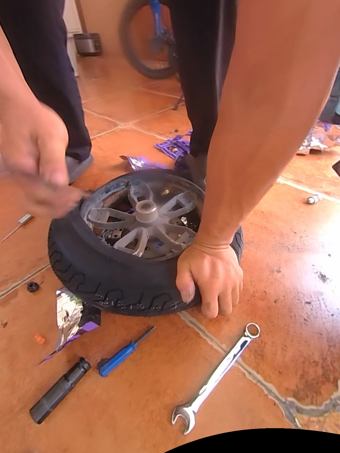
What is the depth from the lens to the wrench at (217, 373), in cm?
29.1
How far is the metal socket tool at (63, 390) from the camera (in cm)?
27.5
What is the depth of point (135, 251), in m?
0.369
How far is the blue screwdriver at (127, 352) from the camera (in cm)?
31.0
